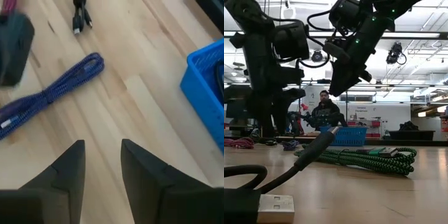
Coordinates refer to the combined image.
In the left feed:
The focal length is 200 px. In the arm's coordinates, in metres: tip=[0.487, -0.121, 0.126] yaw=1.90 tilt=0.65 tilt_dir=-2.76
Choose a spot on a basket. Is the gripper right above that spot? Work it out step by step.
Basket: pixel (208, 96)
Going straight down, the gripper lands at: (99, 161)
Gap right in the picture ≈ 0.108 m
Gap up in the picture ≈ 0.059 m
Picture right, in the arm's axes = (cos(yaw), sin(yaw)) = (cos(1.90), sin(1.90)) = (-0.323, 0.946)
Picture up, in the arm's axes = (-sin(yaw), cos(yaw)) = (-0.946, -0.323)
Move = gap right × picture right + gap up × picture up = 0.108 × (-0.323, 0.946) + 0.059 × (-0.946, -0.323) = (-0.091, 0.083) m
Goal = tip + move = (0.487, -0.121) + (-0.091, 0.083) = (0.396, -0.038) m
Distance to move = √((-0.091)² + 0.083²) = 0.123 m
Lined up (within 0.02 m)? 0.123 ≥ 0.02, so no
